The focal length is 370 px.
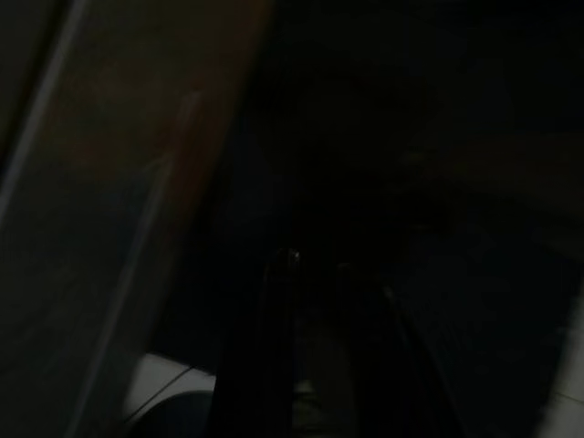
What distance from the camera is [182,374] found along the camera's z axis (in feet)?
2.496

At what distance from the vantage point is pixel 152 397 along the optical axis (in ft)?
2.483
